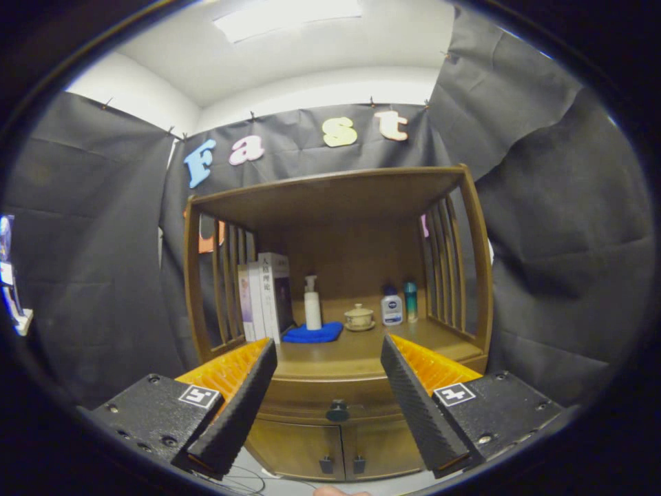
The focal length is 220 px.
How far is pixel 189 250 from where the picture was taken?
36.8 centimetres

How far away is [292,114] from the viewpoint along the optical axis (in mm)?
1285

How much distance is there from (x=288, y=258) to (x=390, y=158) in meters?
0.944

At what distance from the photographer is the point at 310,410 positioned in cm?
30.0

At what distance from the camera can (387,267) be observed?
0.668 metres

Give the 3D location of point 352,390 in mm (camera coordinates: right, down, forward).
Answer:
(37, 269, 290)

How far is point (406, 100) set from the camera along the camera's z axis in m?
1.394

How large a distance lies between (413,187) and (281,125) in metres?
1.279

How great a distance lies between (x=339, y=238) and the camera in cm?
69.3

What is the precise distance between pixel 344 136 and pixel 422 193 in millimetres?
1027

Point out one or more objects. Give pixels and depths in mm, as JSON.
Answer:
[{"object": "slim teal bottle", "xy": [410, 300], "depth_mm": 629}, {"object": "blue cloth", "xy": [313, 333], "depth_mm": 529}, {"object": "white pump bottle", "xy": [313, 304], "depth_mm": 623}, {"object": "small lidded cup", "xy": [359, 317], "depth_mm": 579}, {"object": "wooden cabinet", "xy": [337, 206], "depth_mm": 517}, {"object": "drawer", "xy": [334, 392], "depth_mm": 292}]

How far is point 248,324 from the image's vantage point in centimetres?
52.6

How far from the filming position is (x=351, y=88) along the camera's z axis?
1.539 m

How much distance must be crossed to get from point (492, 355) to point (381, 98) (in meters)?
2.210

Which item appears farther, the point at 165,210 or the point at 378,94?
the point at 378,94

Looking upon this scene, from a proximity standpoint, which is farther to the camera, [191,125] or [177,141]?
[191,125]

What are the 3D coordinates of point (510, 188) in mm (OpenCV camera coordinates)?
(748, -290, 654)

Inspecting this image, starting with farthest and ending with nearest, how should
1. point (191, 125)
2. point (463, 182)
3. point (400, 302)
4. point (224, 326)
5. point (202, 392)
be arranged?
point (191, 125)
point (400, 302)
point (224, 326)
point (463, 182)
point (202, 392)
